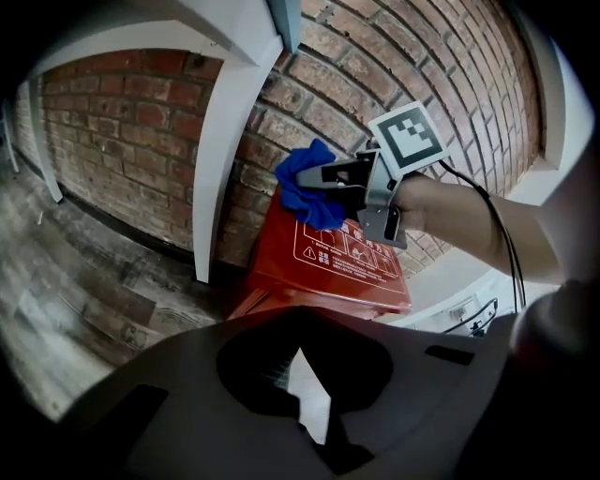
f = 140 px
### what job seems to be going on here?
wiping down a red box

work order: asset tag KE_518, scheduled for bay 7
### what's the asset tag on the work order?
the asset tag is KE_518.

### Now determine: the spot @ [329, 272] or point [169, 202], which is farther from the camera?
point [169, 202]

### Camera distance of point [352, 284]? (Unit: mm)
191

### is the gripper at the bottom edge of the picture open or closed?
it looks open, with a gap between its jaws.

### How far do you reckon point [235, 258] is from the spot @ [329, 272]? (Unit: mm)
441

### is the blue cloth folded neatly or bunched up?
bunched up

